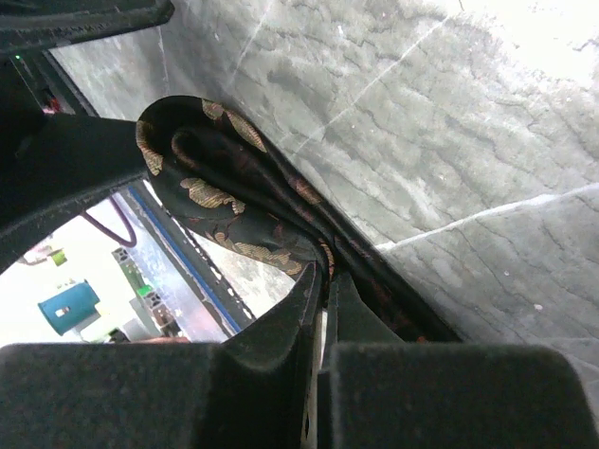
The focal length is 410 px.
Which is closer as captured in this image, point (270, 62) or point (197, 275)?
point (270, 62)

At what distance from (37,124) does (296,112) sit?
0.144 metres

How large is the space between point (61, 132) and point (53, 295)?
9.358 ft

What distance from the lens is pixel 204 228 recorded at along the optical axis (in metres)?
0.153

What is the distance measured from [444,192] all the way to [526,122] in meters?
0.028

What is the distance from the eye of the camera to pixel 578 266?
7.6cm

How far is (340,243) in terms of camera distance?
0.454 ft

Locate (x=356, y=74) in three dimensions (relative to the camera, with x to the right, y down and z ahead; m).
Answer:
(0.014, -0.037, 0.099)

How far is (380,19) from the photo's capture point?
86 mm

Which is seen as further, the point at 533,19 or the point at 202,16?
the point at 202,16

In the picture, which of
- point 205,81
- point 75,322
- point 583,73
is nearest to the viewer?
point 583,73

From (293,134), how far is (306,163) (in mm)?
11

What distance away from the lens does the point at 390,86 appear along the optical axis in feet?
0.304

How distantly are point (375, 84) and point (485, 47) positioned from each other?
3.0cm

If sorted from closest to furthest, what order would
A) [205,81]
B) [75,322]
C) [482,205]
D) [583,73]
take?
1. [583,73]
2. [482,205]
3. [205,81]
4. [75,322]

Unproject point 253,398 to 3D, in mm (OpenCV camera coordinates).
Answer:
(-5, 19, 46)

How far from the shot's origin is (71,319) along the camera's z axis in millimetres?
2574

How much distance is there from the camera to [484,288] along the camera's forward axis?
0.332ft

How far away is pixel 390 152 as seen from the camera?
4.08 inches

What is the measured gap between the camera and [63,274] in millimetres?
2718

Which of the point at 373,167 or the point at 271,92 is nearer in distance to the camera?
the point at 373,167

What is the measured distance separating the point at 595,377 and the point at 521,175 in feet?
0.169

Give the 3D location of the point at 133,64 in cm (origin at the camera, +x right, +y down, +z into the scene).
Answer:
(-8.9, -8.6, 23.1)
